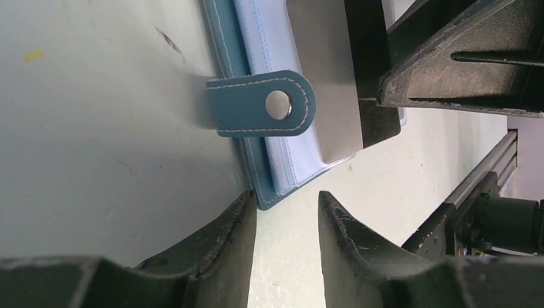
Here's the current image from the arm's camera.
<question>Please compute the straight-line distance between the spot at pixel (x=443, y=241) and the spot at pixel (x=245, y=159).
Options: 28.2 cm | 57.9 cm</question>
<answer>28.2 cm</answer>
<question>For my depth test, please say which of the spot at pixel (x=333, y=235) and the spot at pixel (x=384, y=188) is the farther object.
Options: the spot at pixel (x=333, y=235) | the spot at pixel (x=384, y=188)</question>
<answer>the spot at pixel (x=384, y=188)</answer>
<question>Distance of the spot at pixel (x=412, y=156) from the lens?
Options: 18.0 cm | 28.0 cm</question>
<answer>28.0 cm</answer>
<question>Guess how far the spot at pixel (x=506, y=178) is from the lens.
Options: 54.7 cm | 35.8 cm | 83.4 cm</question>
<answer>54.7 cm</answer>
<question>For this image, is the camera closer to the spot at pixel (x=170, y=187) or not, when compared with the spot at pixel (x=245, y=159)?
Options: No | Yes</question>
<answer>Yes</answer>
